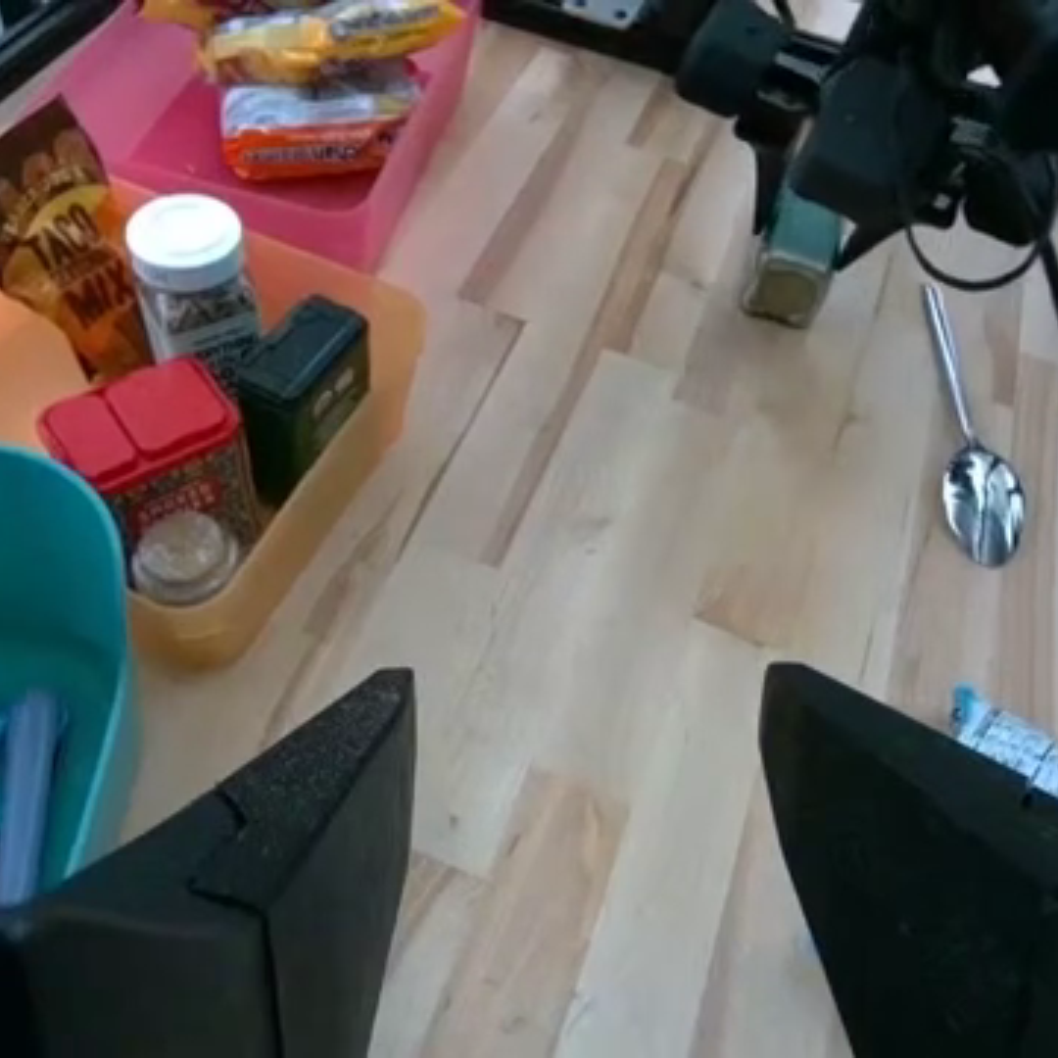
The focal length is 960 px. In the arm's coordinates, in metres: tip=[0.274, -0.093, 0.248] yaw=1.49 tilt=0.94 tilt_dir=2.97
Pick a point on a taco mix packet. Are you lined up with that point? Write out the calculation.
Taco mix packet: pixel (30, 207)
Going straight down, the gripper lands at: (447, 1009)
Offset right in the image ≈ -0.192 m
Offset up in the image ≈ 0.294 m
Image right, in the arm's axes = (cos(yaw), sin(yaw)) = (cos(1.49), sin(1.49)) = (0.081, 0.997)
Image up, in the arm's axes = (-sin(yaw), cos(yaw)) = (-0.997, 0.081)
Move = offset right · image right + offset up · image up = -0.192 · (0.081, 0.997) + 0.294 · (-0.997, 0.081) = (-0.309, -0.168) m
Goal = tip + move = (0.274, -0.093) + (-0.309, -0.168) = (-0.035, -0.261) m
Length of the move = √((-0.309)² + (-0.168)²) = 0.352 m
Lined up (within 0.02 m)? 0.352 ≥ 0.02, so no
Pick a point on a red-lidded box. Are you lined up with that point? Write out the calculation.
Red-lidded box: pixel (148, 436)
Going straight down, the gripper lands at: (447, 1009)
Offset right in the image ≈ -0.121 m
Offset up in the image ≈ 0.180 m
Image right, in the arm's axes = (cos(yaw), sin(yaw)) = (cos(1.49), sin(1.49)) = (0.081, 0.997)
Image up, in the arm's axes = (-sin(yaw), cos(yaw)) = (-0.997, 0.081)
Move = offset right · image right + offset up · image up = -0.121 · (0.081, 0.997) + 0.180 · (-0.997, 0.081) = (-0.189, -0.106) m
Goal = tip + move = (0.274, -0.093) + (-0.189, -0.106) = (0.085, -0.199) m
Length of the move = √((-0.189)² + (-0.106)²) = 0.217 m
Lined up (within 0.02 m)? 0.217 ≥ 0.02, so no
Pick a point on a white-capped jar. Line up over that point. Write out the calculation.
White-capped jar: pixel (186, 224)
Going straight down, the gripper lands at: (447, 1009)
Offset right in the image ≈ -0.119 m
Offset up in the image ≈ 0.268 m
Image right, in the arm's axes = (cos(yaw), sin(yaw)) = (cos(1.49), sin(1.49)) = (0.081, 0.997)
Image up, in the arm's axes = (-sin(yaw), cos(yaw)) = (-0.997, 0.081)
Move = offset right · image right + offset up · image up = -0.119 · (0.081, 0.997) + 0.268 · (-0.997, 0.081) = (-0.277, -0.097) m
Goal = tip + move = (0.274, -0.093) + (-0.277, -0.097) = (-0.003, -0.190) m
Length of the move = √((-0.277)² + (-0.097)²) = 0.293 m
Lined up already (within 0.02 m)? 0.293 ≥ 0.02, so no
